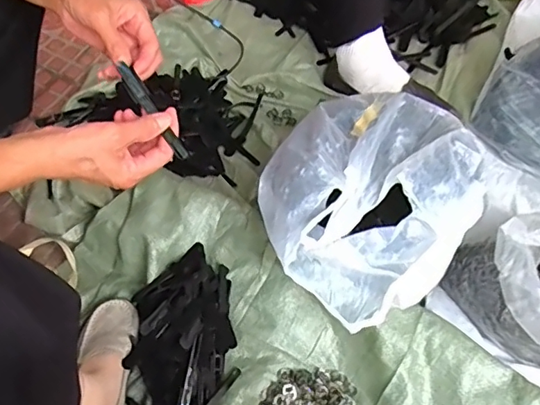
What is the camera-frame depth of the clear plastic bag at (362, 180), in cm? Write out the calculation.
Opposite edges: (451, 114), (296, 284)
Actual span across the line of sight ≈ 32.2 cm
Apparent span = √((451 - 296)² + (284 - 114)²) = 230 px
Focal length ≈ 510 px
Distance from the camera = focal length × actual span / apparent span = 510 × 32.2 / 230 = 71.4 cm
